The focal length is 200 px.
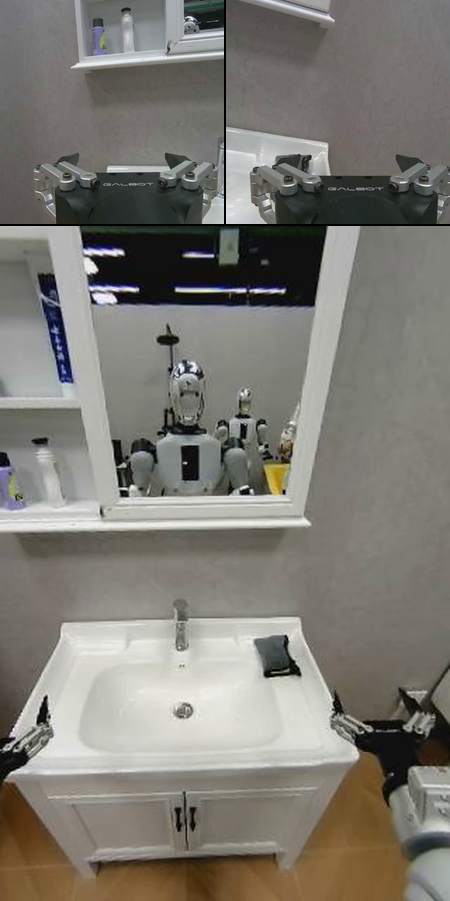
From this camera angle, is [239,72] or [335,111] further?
[335,111]

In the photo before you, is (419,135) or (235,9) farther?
(419,135)

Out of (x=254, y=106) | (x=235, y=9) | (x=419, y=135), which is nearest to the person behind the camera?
(x=235, y=9)

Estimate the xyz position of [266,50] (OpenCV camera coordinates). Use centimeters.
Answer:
(-21.0, -18.0, 59.0)

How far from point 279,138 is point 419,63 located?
0.53 meters

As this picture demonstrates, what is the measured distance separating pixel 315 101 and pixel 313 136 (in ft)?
0.41

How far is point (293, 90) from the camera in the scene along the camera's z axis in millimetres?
637

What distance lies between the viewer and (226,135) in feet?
2.04

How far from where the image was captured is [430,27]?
0.64 metres

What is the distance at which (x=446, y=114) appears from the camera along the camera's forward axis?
0.74 m

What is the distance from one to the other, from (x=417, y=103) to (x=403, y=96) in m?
0.06

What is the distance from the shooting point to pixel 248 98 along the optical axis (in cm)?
62.3

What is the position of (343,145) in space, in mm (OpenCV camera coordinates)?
(17, 122, 728)

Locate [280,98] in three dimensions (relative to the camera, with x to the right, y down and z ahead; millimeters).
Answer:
(-183, -43, 639)

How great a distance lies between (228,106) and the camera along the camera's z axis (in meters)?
0.62

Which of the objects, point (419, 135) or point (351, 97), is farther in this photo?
point (419, 135)

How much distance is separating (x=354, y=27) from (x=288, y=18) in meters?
0.19

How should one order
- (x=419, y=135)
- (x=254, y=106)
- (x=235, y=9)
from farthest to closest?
1. (x=419, y=135)
2. (x=254, y=106)
3. (x=235, y=9)

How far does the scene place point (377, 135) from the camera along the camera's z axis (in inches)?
28.94

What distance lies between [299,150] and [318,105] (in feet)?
0.53

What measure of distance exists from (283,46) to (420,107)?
51.1 centimetres

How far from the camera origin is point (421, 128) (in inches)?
29.48

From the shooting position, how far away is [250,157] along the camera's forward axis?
62.9cm
